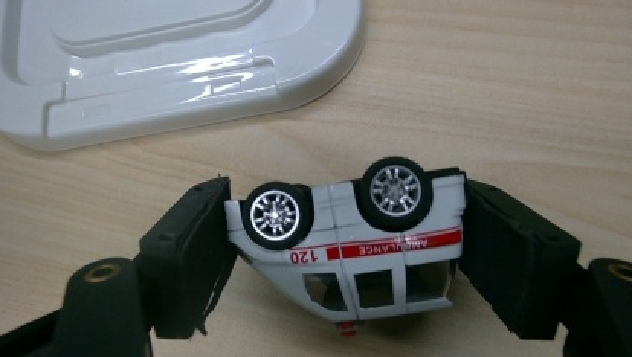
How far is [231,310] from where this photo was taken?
0.12 m

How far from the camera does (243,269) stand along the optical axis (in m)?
0.12

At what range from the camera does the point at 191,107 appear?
0.419ft

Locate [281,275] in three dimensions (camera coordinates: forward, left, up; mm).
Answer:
(76, 8, -22)

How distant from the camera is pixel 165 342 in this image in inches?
4.22

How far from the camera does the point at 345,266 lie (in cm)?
7.3

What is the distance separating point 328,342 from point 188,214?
7.0 cm

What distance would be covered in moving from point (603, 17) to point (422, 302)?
138mm

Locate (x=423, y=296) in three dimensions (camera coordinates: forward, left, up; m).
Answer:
(0.076, -0.025, -0.027)

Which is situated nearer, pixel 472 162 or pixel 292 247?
pixel 292 247

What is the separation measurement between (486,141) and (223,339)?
118 mm

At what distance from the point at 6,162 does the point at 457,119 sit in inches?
7.40

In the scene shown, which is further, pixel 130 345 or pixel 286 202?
pixel 286 202

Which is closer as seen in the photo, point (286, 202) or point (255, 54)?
point (286, 202)

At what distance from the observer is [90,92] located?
0.438 ft

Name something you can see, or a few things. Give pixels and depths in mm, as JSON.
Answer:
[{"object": "white toy ambulance", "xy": [356, 252], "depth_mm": 73}]

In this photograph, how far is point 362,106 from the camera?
5.16 inches

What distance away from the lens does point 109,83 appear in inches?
5.28
